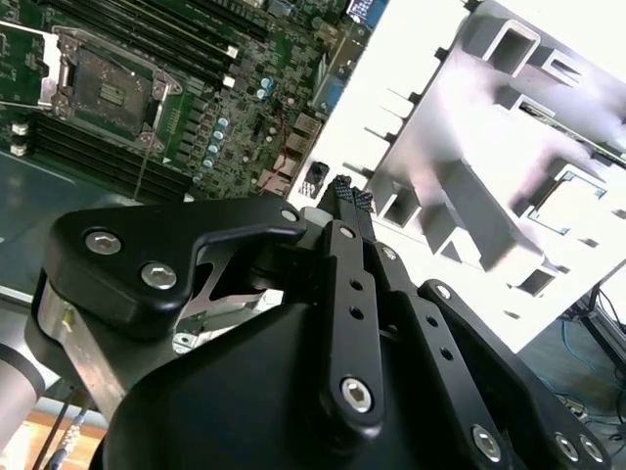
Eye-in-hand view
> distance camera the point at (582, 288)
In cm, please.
approximately 44.4 centimeters
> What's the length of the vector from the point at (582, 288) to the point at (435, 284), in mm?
approximately 427 millimeters
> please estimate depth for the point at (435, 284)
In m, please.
approximately 0.120 meters
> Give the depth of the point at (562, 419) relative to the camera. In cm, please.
approximately 8.3 centimeters
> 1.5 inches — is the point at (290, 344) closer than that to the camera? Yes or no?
no
